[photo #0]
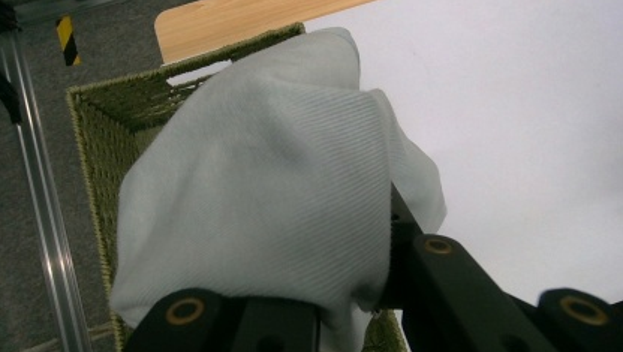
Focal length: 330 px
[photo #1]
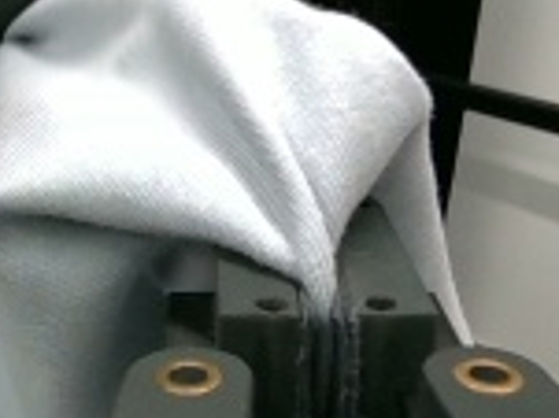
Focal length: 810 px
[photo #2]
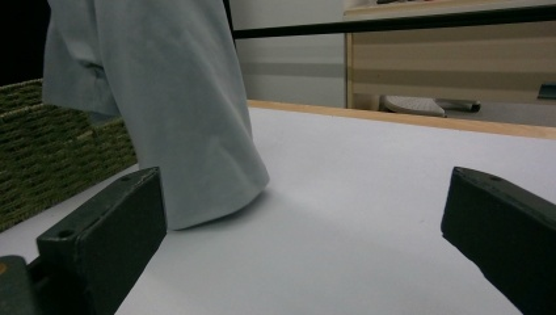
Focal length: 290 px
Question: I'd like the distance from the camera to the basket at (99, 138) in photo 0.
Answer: 14.3 inches.

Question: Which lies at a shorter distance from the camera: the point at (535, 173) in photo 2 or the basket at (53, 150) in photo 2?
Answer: The point at (535, 173) in photo 2 is closest.

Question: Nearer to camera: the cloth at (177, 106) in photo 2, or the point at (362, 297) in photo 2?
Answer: The point at (362, 297) in photo 2 is closer to the camera.

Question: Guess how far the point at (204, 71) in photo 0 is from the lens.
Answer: I'd say 17.5 inches.

